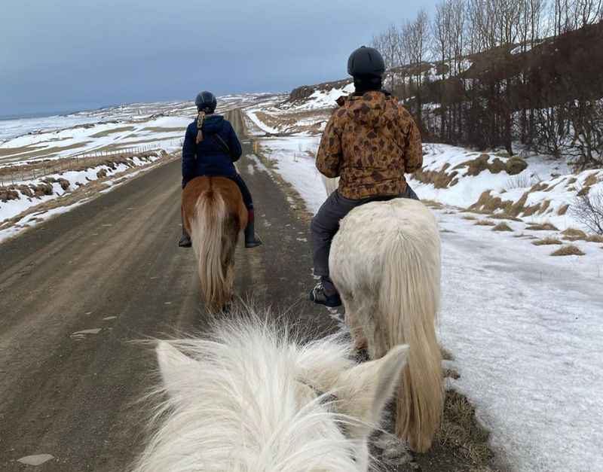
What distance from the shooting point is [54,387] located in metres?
3.44

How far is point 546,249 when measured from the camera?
693cm

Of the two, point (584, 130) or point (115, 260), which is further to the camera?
point (584, 130)

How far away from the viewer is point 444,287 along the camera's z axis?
5250 millimetres

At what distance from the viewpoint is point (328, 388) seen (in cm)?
130

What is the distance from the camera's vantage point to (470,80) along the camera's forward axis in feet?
91.9

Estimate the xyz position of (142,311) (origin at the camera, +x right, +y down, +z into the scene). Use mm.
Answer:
(-1920, 912, 4961)

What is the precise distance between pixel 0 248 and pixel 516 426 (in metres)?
9.25

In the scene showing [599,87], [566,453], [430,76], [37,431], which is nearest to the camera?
[566,453]

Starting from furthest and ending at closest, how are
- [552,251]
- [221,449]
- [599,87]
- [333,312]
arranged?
[599,87] > [552,251] > [333,312] > [221,449]

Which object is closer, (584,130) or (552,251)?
(552,251)

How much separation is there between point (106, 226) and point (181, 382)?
938 centimetres

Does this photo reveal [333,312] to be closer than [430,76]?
Yes

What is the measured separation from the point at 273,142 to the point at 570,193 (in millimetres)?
32433

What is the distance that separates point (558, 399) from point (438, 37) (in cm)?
4146

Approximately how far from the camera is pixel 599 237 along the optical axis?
7.45 metres

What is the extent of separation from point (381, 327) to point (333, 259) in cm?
60

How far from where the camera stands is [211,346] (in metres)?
1.33

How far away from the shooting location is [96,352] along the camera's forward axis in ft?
13.1

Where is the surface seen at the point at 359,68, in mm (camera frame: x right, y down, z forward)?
(446, -1293, 3168)

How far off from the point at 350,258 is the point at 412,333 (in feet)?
2.07

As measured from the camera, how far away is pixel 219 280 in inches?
188

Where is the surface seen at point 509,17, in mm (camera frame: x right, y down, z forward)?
(15146, -15886, 29797)
